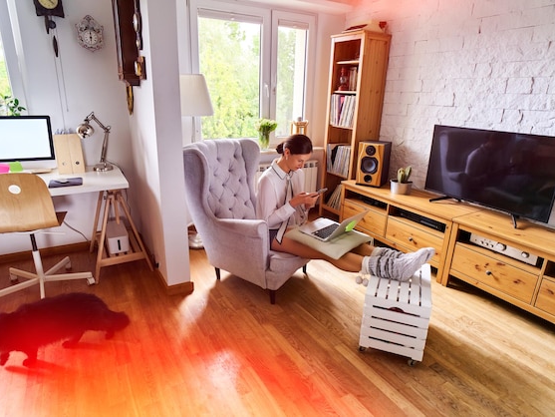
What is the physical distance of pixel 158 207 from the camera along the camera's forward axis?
210 centimetres

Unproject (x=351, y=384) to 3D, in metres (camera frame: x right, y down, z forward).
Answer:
(0.33, 0.79, 1.61)

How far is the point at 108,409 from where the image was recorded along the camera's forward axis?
1.43 meters

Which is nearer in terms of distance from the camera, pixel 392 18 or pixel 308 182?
pixel 392 18

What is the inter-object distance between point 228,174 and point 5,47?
5.69 ft

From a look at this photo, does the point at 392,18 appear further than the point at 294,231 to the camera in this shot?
Yes

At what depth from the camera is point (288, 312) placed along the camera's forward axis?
210cm

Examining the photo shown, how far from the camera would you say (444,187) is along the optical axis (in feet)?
8.75

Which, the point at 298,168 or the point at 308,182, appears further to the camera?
the point at 308,182

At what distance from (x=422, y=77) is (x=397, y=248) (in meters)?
1.39

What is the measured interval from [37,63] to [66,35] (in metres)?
0.28

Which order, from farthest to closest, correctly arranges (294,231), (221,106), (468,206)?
(221,106) → (468,206) → (294,231)

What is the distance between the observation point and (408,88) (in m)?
3.01

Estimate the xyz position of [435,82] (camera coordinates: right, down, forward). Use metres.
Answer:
(1.23, -0.98, 2.79)

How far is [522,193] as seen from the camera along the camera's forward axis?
2.21 metres

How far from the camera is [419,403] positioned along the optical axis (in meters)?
1.52

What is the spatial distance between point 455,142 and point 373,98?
2.99ft

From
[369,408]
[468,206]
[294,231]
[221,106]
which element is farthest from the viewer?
[221,106]

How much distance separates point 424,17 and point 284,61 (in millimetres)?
1257

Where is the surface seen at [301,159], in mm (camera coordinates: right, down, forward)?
(136, -284, 2052)

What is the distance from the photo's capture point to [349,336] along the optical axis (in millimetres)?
1917

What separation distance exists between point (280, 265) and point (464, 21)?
2150 millimetres

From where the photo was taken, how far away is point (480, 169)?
2413 millimetres
